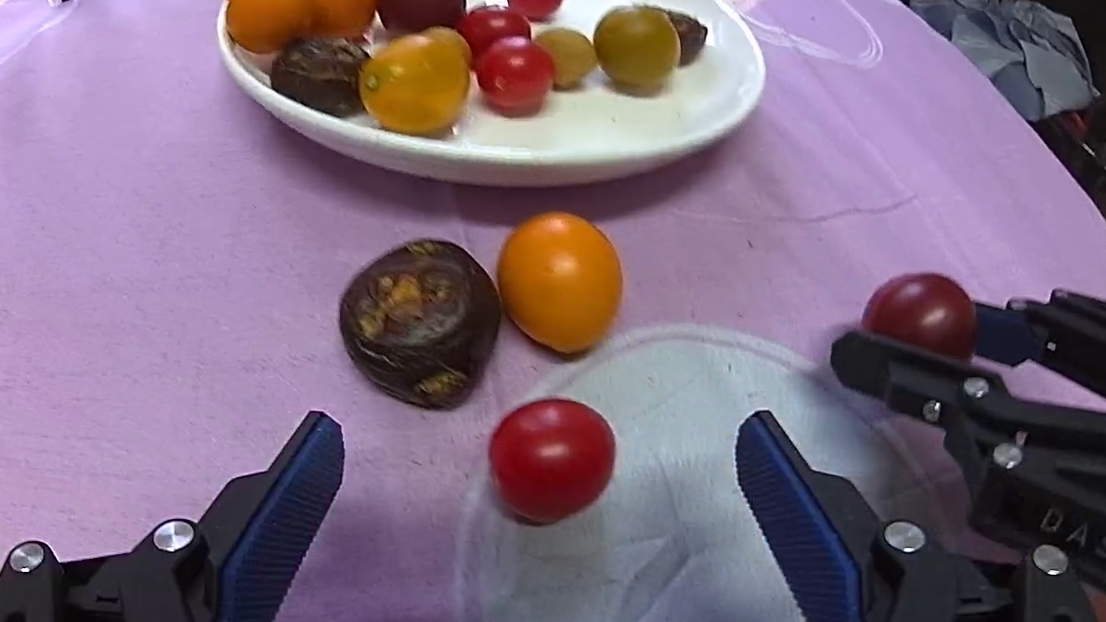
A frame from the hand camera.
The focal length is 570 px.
Q: Okay, the orange fruit seen at 561,282 versus the red tomato: which one's closer to the camera?
A: It's the red tomato.
Q: For a two-finger grasp, how wide is the red tomato?
A: Just about 3.0 centimetres.
Q: The orange fruit seen at 561,282 width?
A: The orange fruit seen at 561,282: about 3.8 centimetres.
Q: For a two-finger grasp, how wide is the dark brown wrinkled fruit seen at 419,322?
A: Just about 4.3 centimetres.
Q: Could you estimate how far the dark brown wrinkled fruit seen at 419,322 is from the camera?
A: The depth is 14.2 centimetres.
